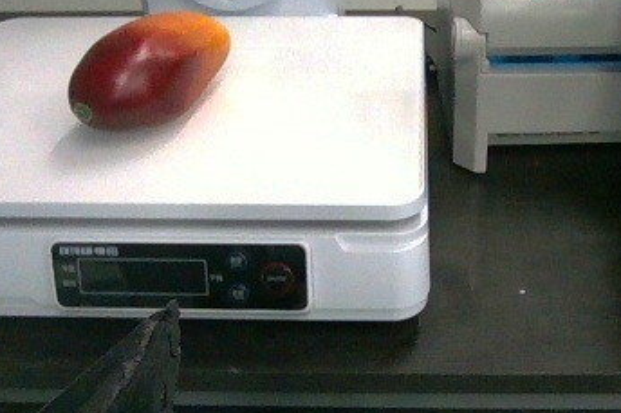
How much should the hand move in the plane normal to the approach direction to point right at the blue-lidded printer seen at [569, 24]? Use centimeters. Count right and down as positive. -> [9.7, 9.6]
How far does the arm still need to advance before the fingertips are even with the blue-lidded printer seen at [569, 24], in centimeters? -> 40.0
